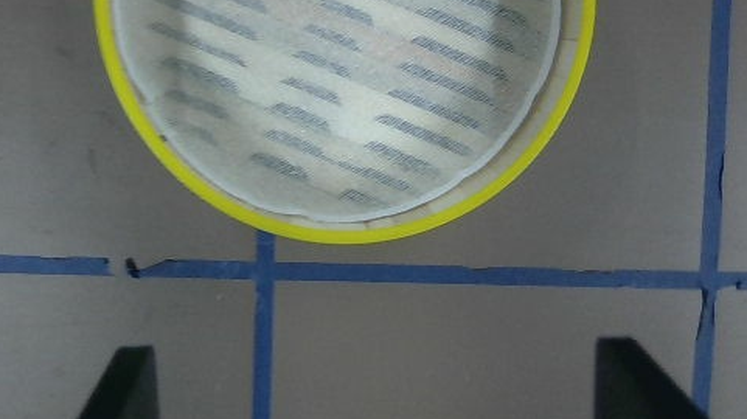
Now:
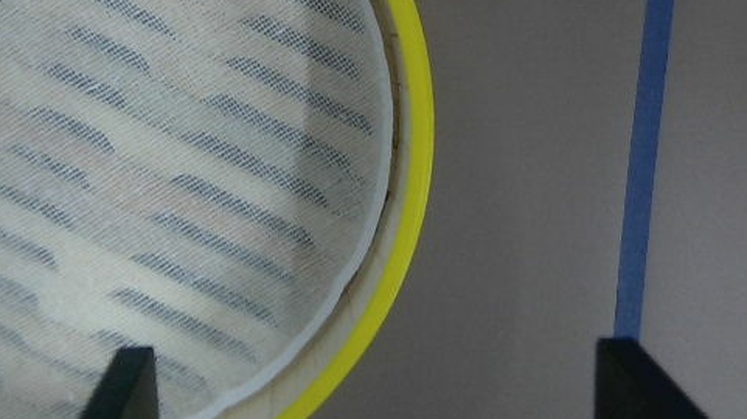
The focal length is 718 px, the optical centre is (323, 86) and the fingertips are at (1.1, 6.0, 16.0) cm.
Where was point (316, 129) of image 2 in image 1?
[505, 0]
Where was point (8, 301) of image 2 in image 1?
[311, 126]
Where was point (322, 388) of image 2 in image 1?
[521, 164]
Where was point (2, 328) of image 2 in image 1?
[308, 143]
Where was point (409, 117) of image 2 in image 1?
out of view
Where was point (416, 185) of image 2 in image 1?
[584, 27]
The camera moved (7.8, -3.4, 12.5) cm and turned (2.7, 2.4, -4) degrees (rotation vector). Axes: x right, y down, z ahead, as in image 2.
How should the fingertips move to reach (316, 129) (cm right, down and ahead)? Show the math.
In image 1: (505, 0)
Lens distortion: small
Corrected for the turn = (505, 0) rotated by (-2.7, -2.4, 4) degrees = (477, 46)
Parallax in x = 477 − 316 = 161 px
Pixels from centre = 477 − 323 = 154 px
Depth = (focal length × move right − pixels from centre × move ahead) ÷ parallax = (718 × 7.8 − 154 × 12.5) ÷ 161 = (5600.4 − 1925) ÷ 161 = 3675.4 ÷ 161 = 22.8 cm
Right of the camera = (x − centre x) × depth ÷ focal length = (316 − 323) × 22.8 ÷ 718 = -0.2 cm
Down from the camera = (y − centre y) × depth ÷ focal length = (129 − 86) × 22.8 ÷ 718 = 1.4 cm
From the fingertips = (right, down, depth) − fingertips = (-0.2, 1.4, 22.8) − (1.1, 6.0, 16.0) = (-1.3, -4.6, 6.8) cm
Would closing now pinch that exact spot? no
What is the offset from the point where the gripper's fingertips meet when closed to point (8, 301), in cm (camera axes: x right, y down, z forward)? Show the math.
In image 1: (311, 126)
Lens distortion: small
Corrected for the turn = (311, 126) rotated by (-2.7, -2.4, 4) degrees = (277, 158)
Parallax in x = 277 − 8 = 269 px
Pixels from centre = 277 − 323 = -46 px
Depth = (focal length × move right − pixels from centre × move ahead) ÷ parallax = (718 × 7.8 − (-46) × 12.5) ÷ 269 = (5600.4 − (-575)) ÷ 269 = 6175.4 ÷ 269 = 23.0 cm
Right of the camera = (x − centre x) × depth ÷ focal length = (8 − 323) × 23.0 ÷ 718 = -10.1 cm
Down from the camera = (y − centre y) × depth ÷ focal length = (301 − 86) × 23.0 ÷ 718 = 6.9 cm
From the fingertips = (right, down, depth) − fingertips = (-10.1, 6.9, 23.0) − (1.1, 6.0, 16.0) = (-11.2, 0.9, 7.0) cm
Would closing now pinch that exact spot? no
